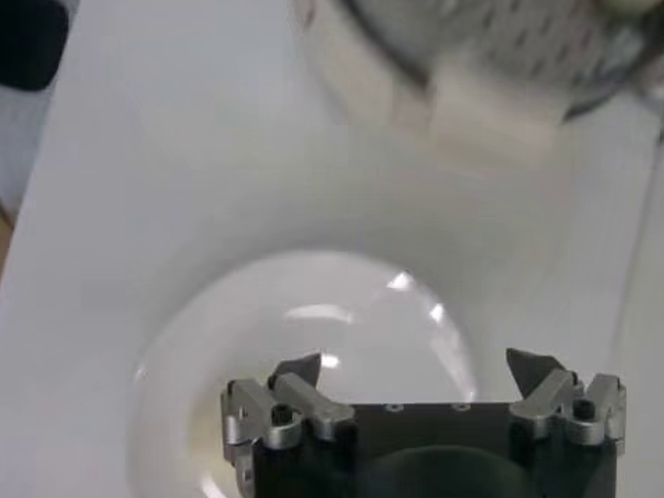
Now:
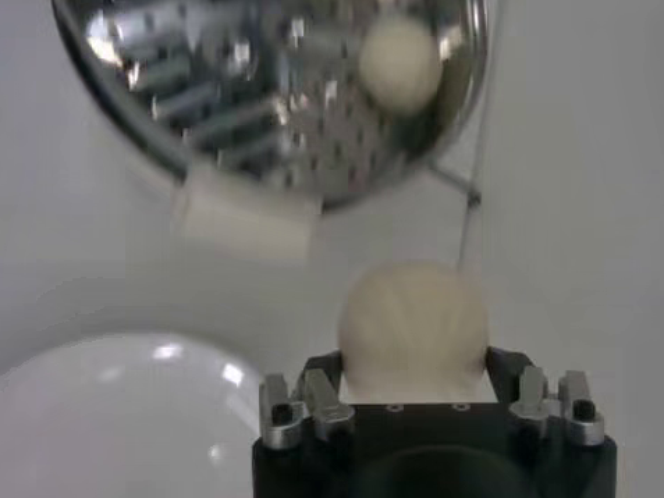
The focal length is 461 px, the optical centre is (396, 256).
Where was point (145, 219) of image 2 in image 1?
[334, 137]
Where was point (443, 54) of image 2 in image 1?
out of view
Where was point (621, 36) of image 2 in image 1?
out of view
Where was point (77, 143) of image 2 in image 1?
[274, 56]
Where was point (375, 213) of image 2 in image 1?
[559, 143]
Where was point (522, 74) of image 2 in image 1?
out of view
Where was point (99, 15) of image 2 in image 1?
out of view
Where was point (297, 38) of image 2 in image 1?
out of view
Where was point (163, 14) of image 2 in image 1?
out of view
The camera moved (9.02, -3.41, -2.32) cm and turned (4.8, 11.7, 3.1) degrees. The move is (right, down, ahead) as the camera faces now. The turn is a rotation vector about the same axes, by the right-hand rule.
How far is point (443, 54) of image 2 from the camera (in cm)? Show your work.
In image 1: out of view, so can't triangulate
Depth by eye ≈ 38.0 cm
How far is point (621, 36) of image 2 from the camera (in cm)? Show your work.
In image 1: out of view, so can't triangulate
Depth by eye ≈ 48.6 cm
